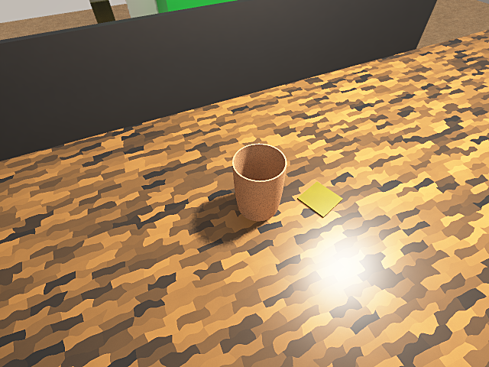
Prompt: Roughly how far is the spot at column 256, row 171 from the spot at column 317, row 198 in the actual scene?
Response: 102 mm

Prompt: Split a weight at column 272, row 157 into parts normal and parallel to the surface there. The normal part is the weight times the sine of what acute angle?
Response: 0 deg

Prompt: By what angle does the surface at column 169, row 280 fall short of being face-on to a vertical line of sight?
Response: 0 deg

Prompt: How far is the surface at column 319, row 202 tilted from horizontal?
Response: 0 deg

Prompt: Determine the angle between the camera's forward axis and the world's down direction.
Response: 41 deg

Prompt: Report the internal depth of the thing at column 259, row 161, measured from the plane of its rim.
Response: 85 mm

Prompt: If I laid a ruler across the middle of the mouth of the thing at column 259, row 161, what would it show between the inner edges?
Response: 66 mm

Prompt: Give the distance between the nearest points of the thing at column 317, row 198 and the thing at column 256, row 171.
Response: 30 mm

